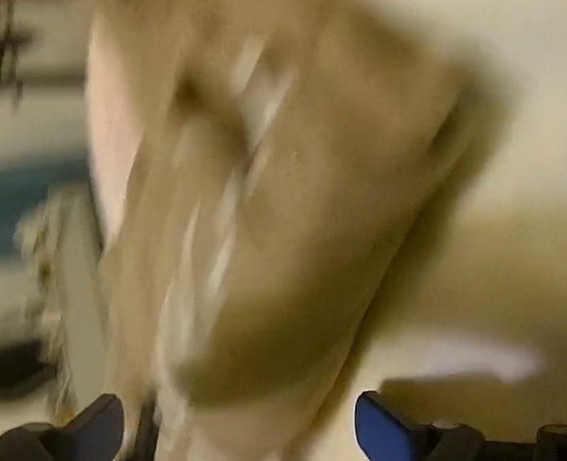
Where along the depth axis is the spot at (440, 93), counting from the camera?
11.0 cm.

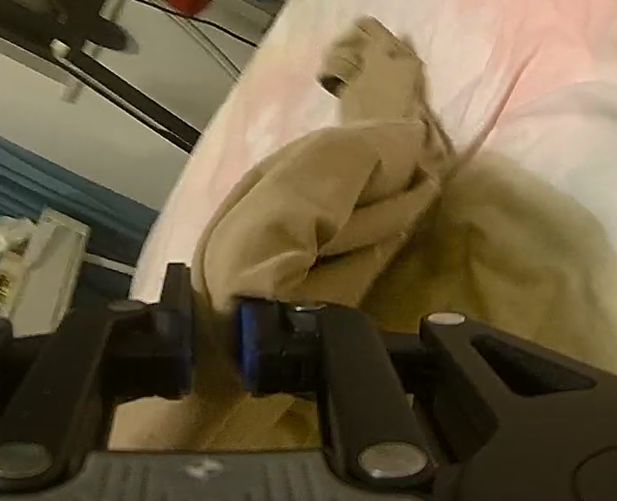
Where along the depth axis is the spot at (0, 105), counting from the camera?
190.7 cm.

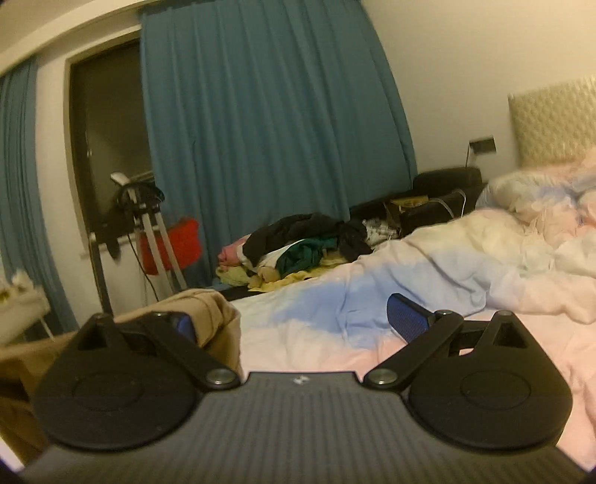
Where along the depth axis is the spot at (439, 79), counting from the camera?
138.3 cm.

